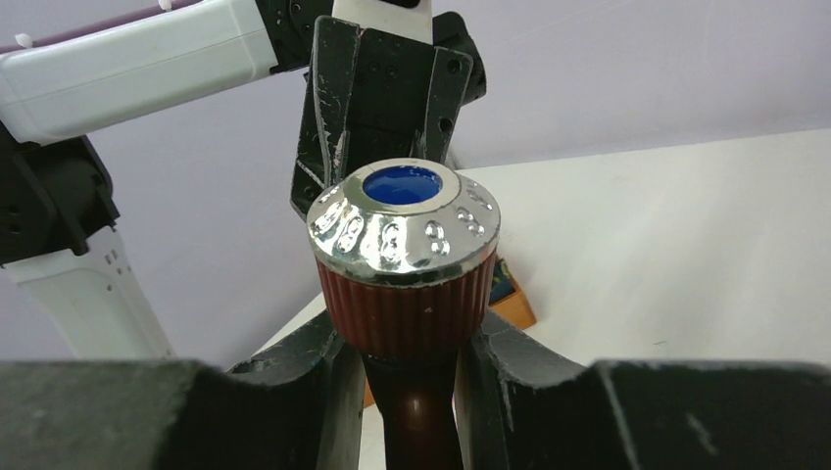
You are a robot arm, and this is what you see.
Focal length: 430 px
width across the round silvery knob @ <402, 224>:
1.3 in.
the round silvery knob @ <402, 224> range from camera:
2.9 in.
